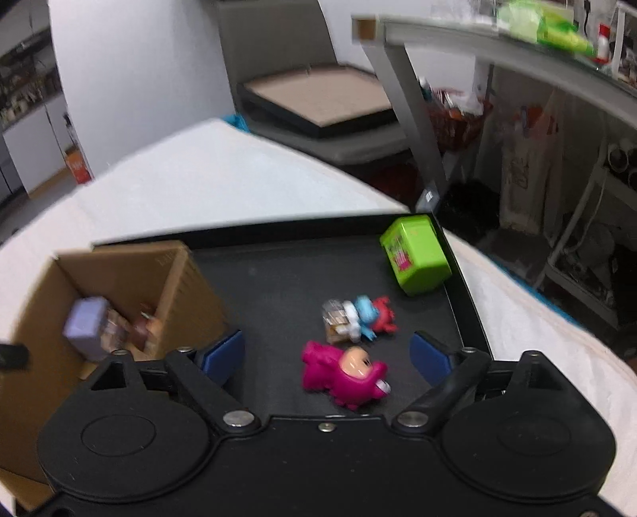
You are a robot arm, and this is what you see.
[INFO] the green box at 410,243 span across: 44 millimeters
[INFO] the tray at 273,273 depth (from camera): 278 millimeters
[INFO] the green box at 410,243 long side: 69 millimeters
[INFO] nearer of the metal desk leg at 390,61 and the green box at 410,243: the green box
